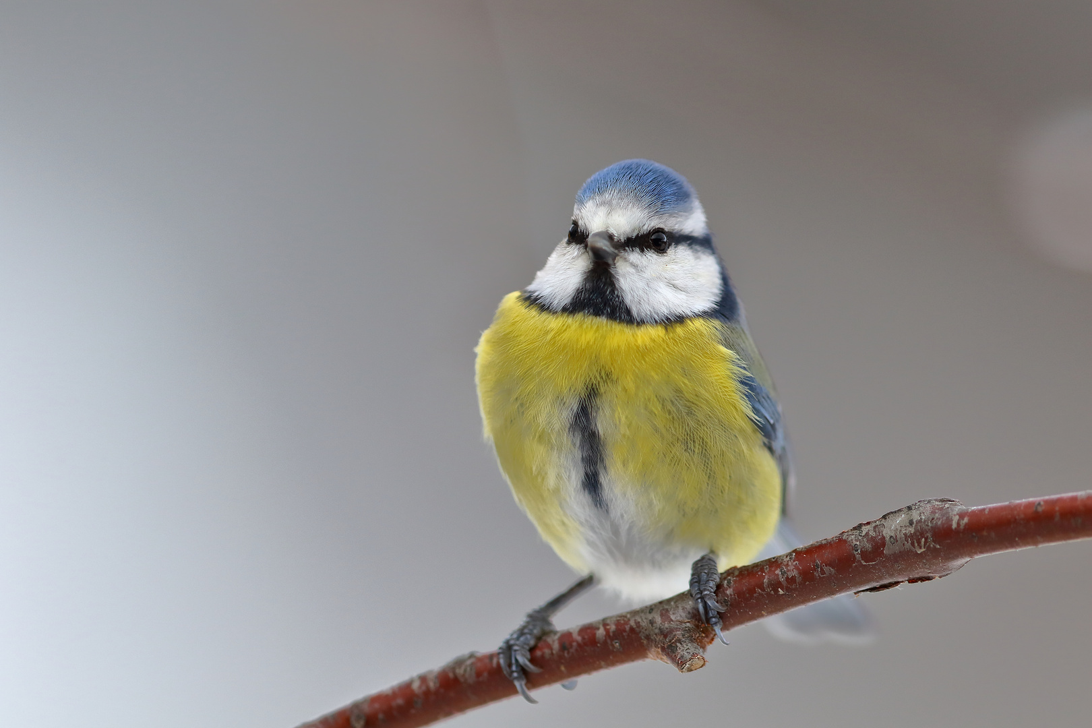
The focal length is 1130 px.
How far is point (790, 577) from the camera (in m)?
0.157
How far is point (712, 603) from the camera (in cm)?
16.6
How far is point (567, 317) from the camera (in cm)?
18.4
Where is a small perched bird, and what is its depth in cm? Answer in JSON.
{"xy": [642, 412], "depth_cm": 17.4}
